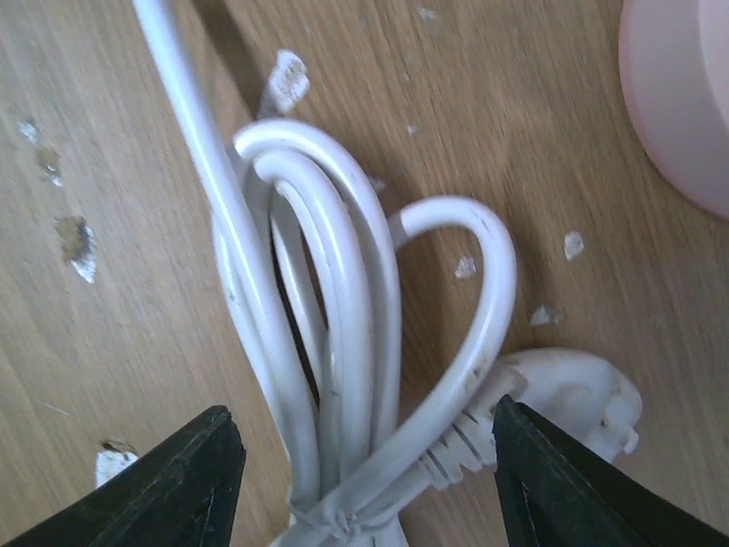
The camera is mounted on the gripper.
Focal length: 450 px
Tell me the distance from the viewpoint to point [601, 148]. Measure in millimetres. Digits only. 123
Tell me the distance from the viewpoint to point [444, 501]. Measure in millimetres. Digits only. 135
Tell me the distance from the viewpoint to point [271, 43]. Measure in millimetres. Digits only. 117
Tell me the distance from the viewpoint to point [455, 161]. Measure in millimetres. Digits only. 123
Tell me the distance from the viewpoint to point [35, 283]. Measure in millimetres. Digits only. 123
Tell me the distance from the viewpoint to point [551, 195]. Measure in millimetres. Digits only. 125
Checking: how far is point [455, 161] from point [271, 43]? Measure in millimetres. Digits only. 58
